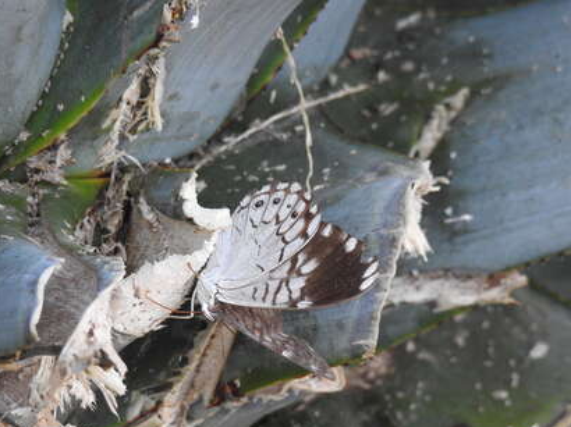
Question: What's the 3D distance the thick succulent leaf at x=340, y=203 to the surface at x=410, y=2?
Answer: 10.0 centimetres

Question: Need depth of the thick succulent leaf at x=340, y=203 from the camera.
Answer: 31.0 centimetres

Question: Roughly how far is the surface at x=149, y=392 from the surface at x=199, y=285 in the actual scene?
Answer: 4.0 centimetres

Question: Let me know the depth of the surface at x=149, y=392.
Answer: 31.8 centimetres

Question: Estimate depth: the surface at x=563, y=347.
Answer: 38.6 centimetres

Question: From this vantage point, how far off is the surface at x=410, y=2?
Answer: 38.8 centimetres

